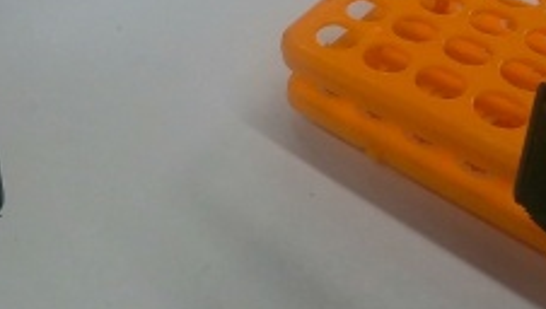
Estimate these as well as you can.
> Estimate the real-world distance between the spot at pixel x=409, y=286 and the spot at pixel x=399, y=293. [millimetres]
5 mm
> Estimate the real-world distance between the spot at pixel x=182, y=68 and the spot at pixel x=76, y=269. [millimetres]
119 mm
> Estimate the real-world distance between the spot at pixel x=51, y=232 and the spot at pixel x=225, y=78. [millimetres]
113 mm
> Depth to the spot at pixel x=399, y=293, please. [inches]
7.8 in
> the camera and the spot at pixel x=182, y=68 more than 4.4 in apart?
yes
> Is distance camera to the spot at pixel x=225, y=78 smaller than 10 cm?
no
